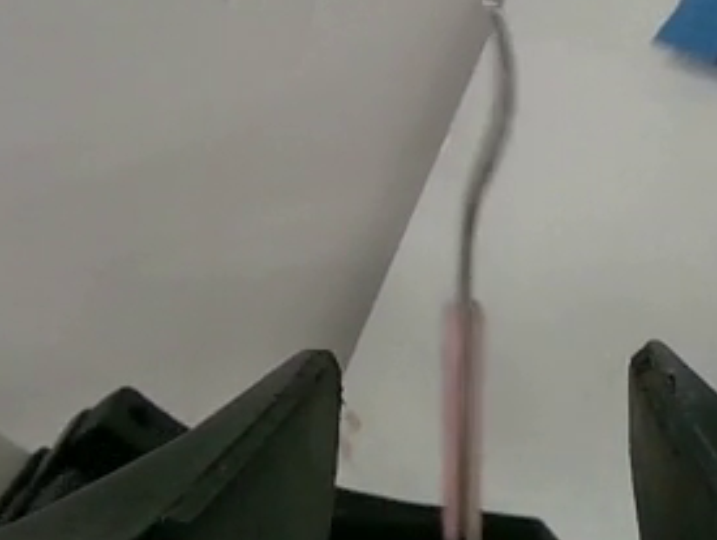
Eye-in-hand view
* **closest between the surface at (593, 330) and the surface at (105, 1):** the surface at (593, 330)
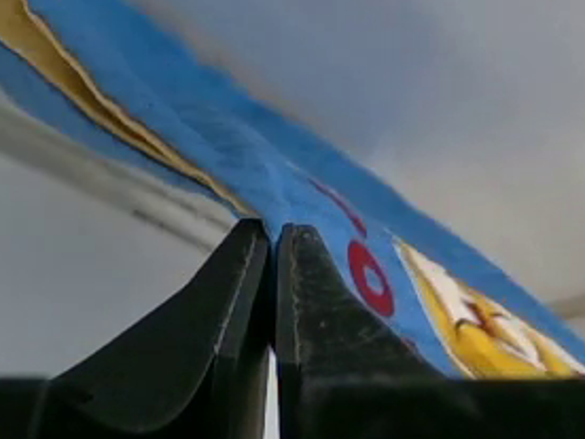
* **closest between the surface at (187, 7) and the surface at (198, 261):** the surface at (187, 7)
